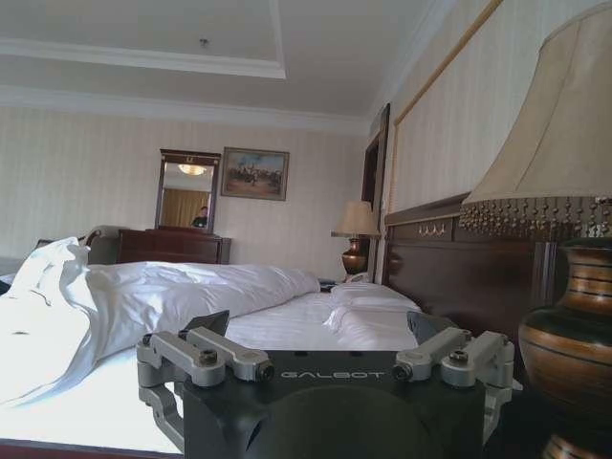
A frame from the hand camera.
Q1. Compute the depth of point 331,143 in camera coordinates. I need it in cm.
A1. About 454.5 centimetres.

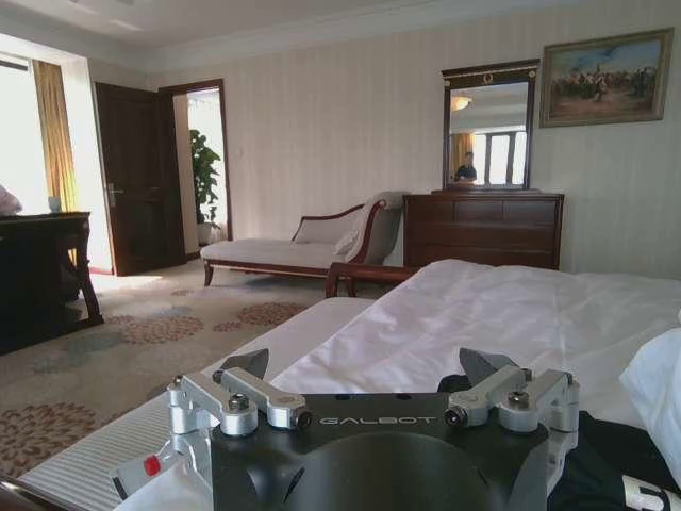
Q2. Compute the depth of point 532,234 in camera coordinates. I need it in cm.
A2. About 298.6 centimetres.

